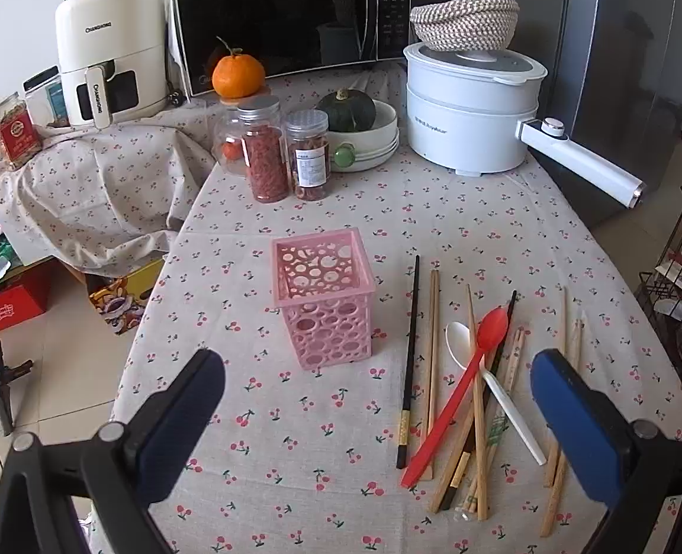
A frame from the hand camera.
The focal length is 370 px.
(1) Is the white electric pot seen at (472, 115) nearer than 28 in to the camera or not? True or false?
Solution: True.
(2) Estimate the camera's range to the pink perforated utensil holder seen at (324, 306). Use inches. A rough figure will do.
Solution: 11 in.
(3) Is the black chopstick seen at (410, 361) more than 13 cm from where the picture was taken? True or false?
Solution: True.
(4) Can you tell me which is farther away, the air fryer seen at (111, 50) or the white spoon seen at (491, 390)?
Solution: The air fryer.
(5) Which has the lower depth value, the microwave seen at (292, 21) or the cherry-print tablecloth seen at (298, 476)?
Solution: The cherry-print tablecloth.
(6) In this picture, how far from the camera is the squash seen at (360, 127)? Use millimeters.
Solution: 525 mm.
